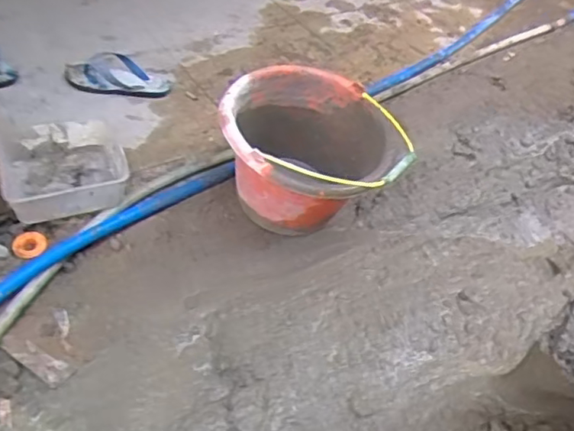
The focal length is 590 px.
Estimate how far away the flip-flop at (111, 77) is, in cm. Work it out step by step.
Opposite edges: (63, 73), (169, 81)
Real size ~ 23.4 cm
Size in the image = sqrt((169 - 63)**2 + (81 - 73)**2) = 106 px
Distance = focal length * real size / size in the image = 590 * 23.4 / 106 = 130.2 cm
